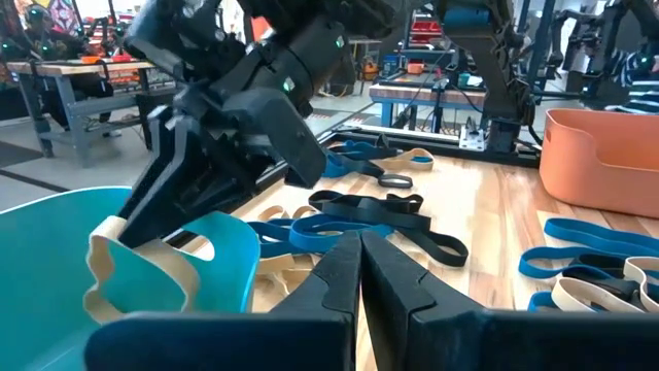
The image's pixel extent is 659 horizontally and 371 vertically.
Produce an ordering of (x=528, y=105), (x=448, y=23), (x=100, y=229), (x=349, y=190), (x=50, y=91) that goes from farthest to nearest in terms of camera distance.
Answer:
(x=50, y=91) > (x=528, y=105) > (x=349, y=190) > (x=448, y=23) > (x=100, y=229)

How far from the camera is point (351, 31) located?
0.262 meters

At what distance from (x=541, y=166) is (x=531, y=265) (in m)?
0.300

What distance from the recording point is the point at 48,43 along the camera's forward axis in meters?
2.965

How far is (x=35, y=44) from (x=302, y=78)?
4.037m

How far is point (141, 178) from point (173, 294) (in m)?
0.103

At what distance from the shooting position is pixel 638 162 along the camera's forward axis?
1.916 ft

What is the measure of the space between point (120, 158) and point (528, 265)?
12.689ft

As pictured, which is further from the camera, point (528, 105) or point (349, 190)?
point (528, 105)

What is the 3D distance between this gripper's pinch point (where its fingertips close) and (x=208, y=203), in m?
0.125

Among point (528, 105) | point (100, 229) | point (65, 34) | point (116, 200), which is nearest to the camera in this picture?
point (100, 229)

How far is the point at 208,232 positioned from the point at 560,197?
0.537 m

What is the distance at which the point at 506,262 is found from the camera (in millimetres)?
379

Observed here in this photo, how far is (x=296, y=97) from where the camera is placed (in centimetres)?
23.2

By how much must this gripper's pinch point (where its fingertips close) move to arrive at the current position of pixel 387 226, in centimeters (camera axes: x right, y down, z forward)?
(5.8, 2.7, 29.8)

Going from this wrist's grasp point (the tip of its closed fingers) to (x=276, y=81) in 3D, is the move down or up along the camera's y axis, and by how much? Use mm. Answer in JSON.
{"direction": "up", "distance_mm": 89}

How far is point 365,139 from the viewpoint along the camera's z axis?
0.783m

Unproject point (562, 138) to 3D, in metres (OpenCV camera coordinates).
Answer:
(0.351, -0.075, 0.502)

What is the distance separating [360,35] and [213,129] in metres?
0.151

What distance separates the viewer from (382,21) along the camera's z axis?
10.10 inches

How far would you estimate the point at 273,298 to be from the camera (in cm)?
32.1

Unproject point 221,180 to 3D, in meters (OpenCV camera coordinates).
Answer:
(-0.067, -0.005, 0.203)

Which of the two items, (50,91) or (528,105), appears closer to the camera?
(528,105)

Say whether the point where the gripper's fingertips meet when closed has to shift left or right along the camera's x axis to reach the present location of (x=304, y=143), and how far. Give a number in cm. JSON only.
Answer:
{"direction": "left", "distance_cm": 2.4}

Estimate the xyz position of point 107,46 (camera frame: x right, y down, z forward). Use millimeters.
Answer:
(-2124, -1340, 3129)

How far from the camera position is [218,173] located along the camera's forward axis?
20.2 centimetres

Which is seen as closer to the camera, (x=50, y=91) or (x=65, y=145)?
(x=50, y=91)
